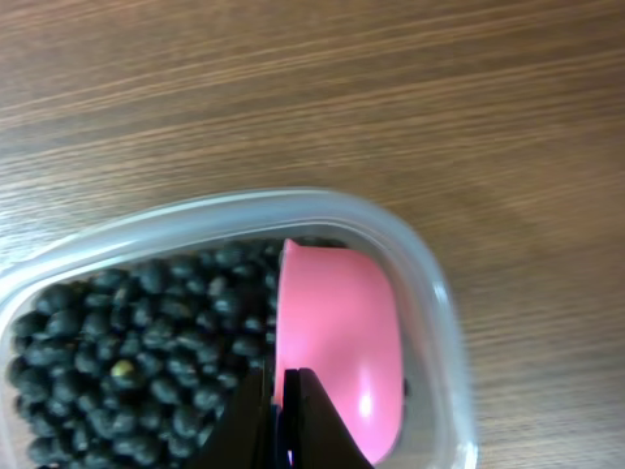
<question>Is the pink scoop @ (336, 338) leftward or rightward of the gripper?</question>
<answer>right</answer>
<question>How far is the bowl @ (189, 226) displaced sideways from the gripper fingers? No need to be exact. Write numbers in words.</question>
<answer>left by four centimetres</answer>
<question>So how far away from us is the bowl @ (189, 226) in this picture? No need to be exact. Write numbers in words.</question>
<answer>twenty centimetres</answer>
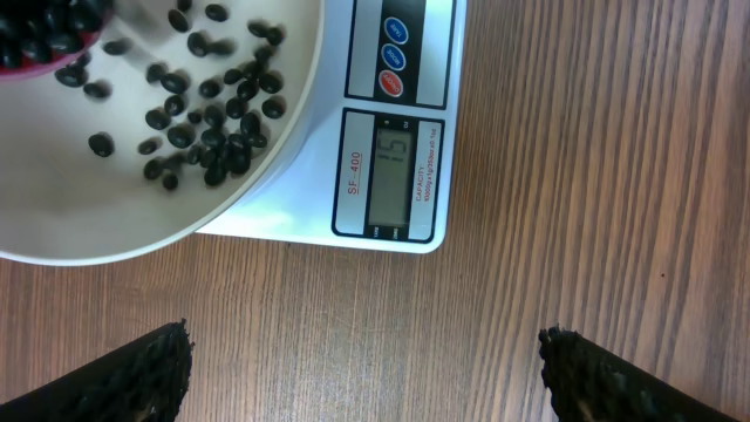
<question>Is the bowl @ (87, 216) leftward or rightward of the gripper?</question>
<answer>left</answer>
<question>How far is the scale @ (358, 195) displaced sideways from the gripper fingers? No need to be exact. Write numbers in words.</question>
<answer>left by one centimetre</answer>
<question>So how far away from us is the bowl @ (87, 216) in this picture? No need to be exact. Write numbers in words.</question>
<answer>sixteen centimetres</answer>
